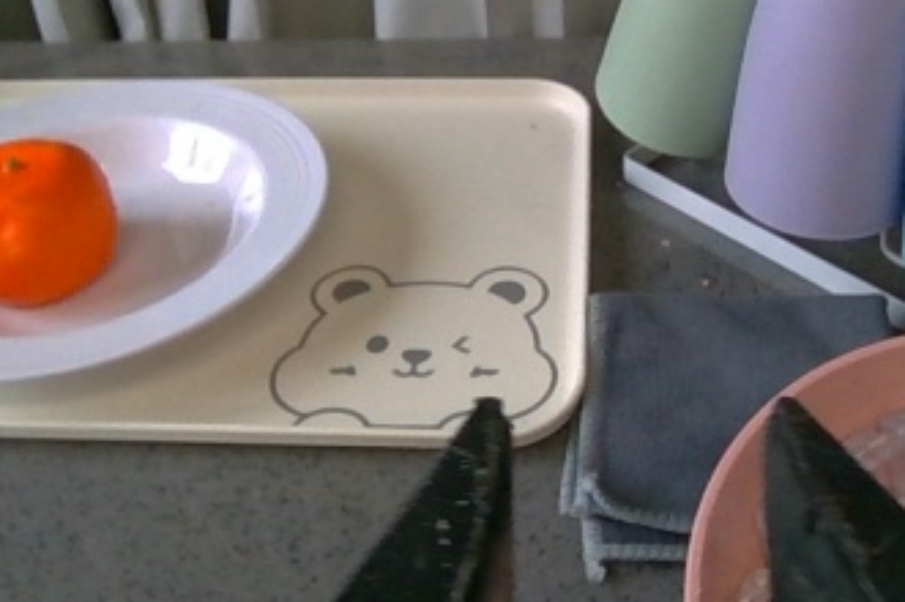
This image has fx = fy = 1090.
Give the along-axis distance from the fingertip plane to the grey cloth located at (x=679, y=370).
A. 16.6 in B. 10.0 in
B. 10.0 in
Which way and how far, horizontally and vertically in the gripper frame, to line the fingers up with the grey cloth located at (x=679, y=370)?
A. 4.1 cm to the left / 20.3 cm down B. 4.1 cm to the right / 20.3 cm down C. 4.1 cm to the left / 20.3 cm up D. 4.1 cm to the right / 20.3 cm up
B. 4.1 cm to the right / 20.3 cm down
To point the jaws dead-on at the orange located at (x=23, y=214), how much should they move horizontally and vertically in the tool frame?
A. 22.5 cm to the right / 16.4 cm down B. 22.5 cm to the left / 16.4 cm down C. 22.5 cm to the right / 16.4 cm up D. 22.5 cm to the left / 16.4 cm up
B. 22.5 cm to the left / 16.4 cm down
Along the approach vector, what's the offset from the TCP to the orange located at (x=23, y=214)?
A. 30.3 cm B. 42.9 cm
A. 30.3 cm
